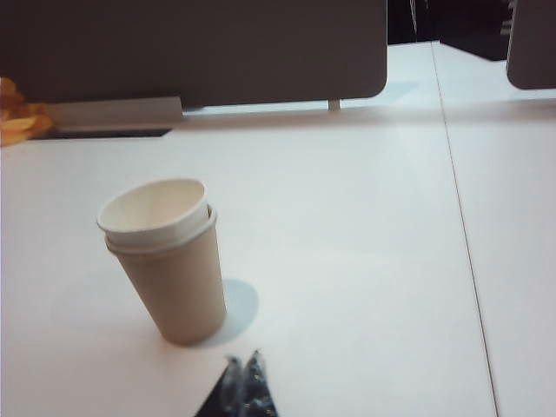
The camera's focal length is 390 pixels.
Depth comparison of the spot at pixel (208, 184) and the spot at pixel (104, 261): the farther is the spot at pixel (208, 184).
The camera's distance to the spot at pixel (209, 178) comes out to 22.6 inches.
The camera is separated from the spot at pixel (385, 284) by 13.1 inches.
